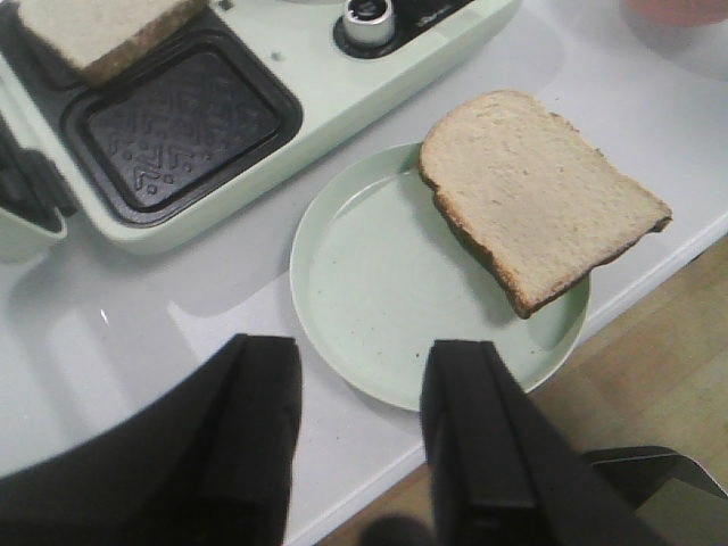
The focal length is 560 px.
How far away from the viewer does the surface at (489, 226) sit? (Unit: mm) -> 338 millimetres
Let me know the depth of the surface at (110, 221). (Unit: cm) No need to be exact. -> 33 centimetres
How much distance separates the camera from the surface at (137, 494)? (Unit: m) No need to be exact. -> 0.06 metres
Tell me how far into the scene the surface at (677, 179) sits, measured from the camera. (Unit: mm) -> 385 millimetres
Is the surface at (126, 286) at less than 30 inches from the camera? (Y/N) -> Y
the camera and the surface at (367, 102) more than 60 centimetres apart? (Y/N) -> N
